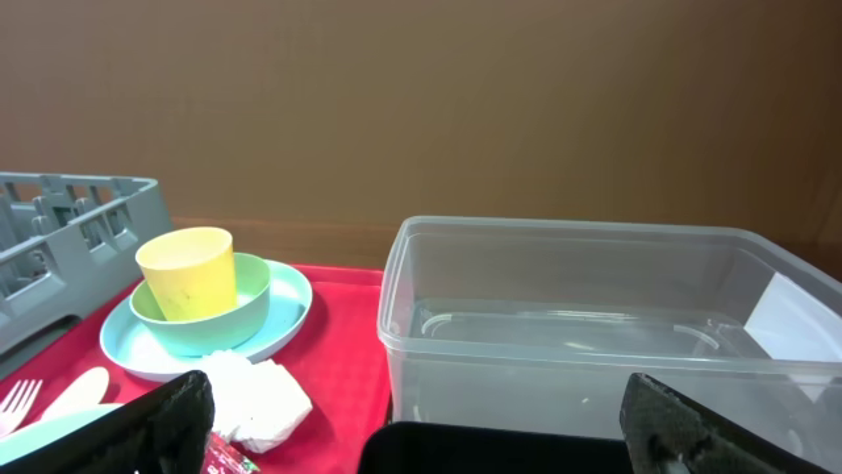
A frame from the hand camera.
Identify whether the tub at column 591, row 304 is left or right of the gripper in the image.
right
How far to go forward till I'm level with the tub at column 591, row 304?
280 millimeters
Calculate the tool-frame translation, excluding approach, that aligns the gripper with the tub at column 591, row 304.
right 168 millimeters and down 163 millimeters
